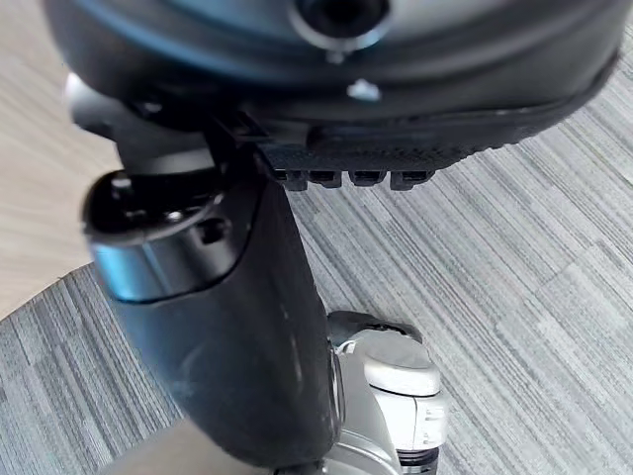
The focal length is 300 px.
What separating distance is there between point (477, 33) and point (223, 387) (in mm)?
76

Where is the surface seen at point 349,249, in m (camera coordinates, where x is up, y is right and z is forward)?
(-0.014, 0.053, 0.602)

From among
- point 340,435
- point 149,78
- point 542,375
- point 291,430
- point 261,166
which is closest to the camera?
point 149,78

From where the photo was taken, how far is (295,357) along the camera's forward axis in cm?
7.6

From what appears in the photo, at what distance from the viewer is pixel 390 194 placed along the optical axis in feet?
2.027

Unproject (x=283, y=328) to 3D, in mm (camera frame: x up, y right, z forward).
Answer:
(-20, -9, 70)

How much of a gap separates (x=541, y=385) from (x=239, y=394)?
66.0cm

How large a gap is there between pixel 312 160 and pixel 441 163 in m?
0.036

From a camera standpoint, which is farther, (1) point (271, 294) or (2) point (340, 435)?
(2) point (340, 435)

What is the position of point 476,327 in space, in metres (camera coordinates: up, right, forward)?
(-0.157, 0.286, 0.561)

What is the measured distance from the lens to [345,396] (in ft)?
0.608

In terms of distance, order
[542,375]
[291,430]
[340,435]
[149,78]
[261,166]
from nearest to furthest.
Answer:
[149,78] < [261,166] < [291,430] < [340,435] < [542,375]

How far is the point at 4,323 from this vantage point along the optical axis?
62.3 cm

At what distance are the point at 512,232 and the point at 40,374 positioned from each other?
3.262ft

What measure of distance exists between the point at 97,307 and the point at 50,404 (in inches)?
8.20

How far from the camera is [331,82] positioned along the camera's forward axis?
0.147 ft

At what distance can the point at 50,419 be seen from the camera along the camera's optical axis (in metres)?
0.583

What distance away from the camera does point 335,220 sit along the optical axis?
2.020ft

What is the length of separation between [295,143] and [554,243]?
689 mm

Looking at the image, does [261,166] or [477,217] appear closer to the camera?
[261,166]

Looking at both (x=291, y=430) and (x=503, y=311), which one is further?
(x=503, y=311)

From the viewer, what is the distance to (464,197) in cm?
60.7

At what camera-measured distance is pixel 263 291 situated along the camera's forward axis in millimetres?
63
